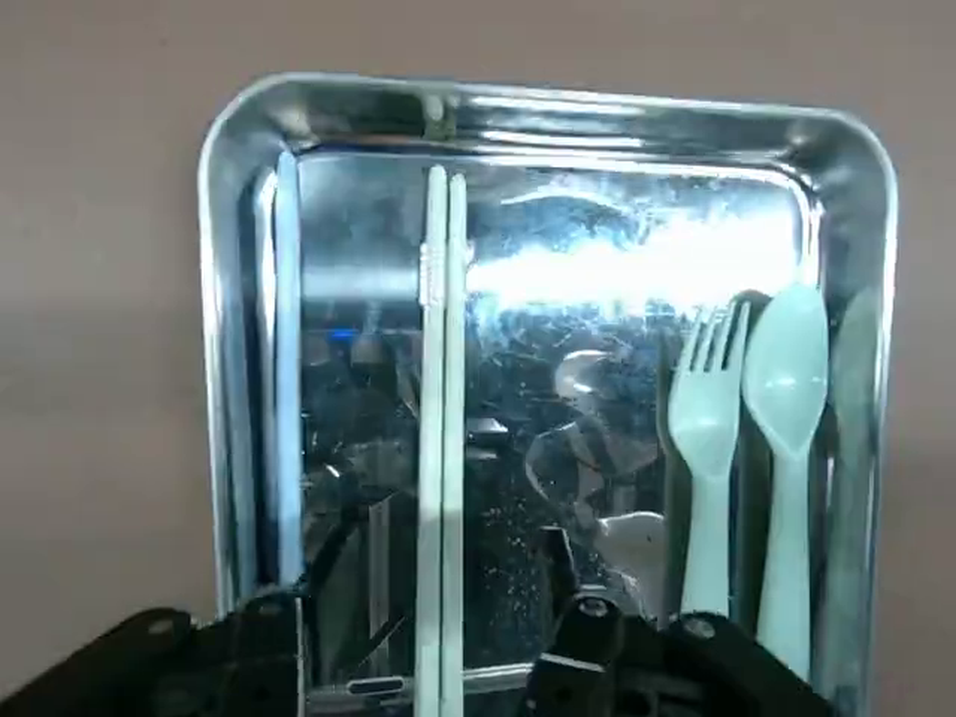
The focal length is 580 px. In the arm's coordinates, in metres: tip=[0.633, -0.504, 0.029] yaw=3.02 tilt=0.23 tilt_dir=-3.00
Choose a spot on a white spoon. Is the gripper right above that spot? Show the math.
White spoon: at (787, 389)
Going straight down, the gripper lands at: (440, 529)
Error right in the picture: about 0.112 m
Error up in the picture: about 0.041 m
Picture right, in the arm's axes = (cos(yaw), sin(yaw)) = (cos(3.02), sin(3.02)) = (-0.993, 0.121)
Picture up, in the arm's axes = (-sin(yaw), cos(yaw)) = (-0.121, -0.993)
Move = error right * picture right + error up * picture up = 0.112 * (-0.993, 0.121) + 0.041 * (-0.121, -0.993) = (-0.116, -0.027) m
Goal = tip + move = (0.633, -0.504) + (-0.116, -0.027) = (0.517, -0.531) m
Distance to move = sqrt((-0.116)^2 + (-0.027)^2) = 0.119 m
Lined up (within 0.02 m)? 0.119 >= 0.02, so no
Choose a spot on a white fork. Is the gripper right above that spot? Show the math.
White fork: at (702, 404)
Going straight down, the gripper lands at: (440, 529)
Error right in the picture: about 0.082 m
Error up in the picture: about 0.037 m
Picture right, in the arm's axes = (cos(yaw), sin(yaw)) = (cos(3.02), sin(3.02)) = (-0.993, 0.121)
Picture up, in the arm's axes = (-sin(yaw), cos(yaw)) = (-0.121, -0.993)
Move = error right * picture right + error up * picture up = 0.082 * (-0.993, 0.121) + 0.037 * (-0.121, -0.993) = (-0.086, -0.027) m
Goal = tip + move = (0.633, -0.504) + (-0.086, -0.027) = (0.547, -0.531) m
Distance to move = sqrt((-0.086)^2 + (-0.027)^2) = 0.090 m
Lined up (within 0.02 m)? 0.090 >= 0.02, so no
